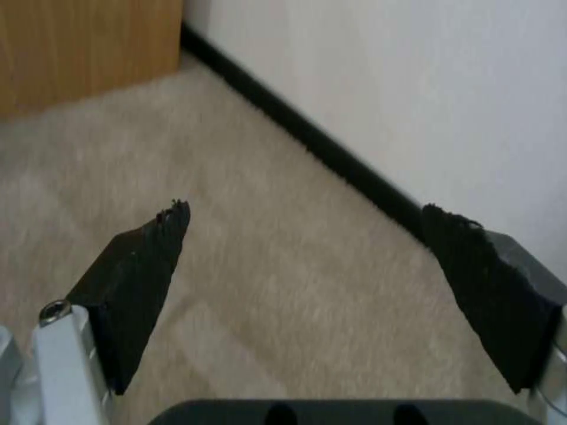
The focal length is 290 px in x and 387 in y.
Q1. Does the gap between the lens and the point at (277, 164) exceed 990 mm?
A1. No

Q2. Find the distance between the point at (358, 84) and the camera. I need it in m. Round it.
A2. 0.53 m

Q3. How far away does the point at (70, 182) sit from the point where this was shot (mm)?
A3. 364 mm

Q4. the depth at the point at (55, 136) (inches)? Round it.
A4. 16 in

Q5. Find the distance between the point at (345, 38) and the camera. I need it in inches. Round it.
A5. 20 in

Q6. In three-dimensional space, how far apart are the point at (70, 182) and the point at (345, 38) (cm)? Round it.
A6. 46 cm

